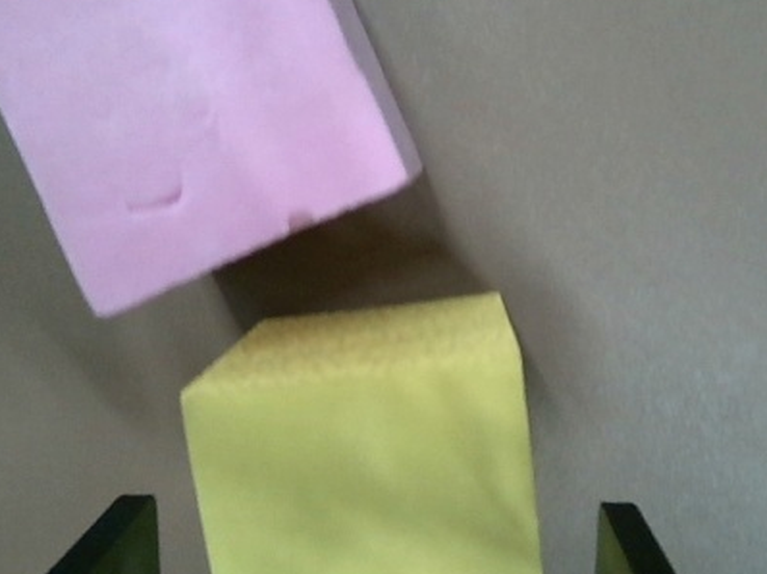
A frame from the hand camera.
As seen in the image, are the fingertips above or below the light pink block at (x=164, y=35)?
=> below
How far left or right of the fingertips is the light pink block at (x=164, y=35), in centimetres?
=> left: 3.2
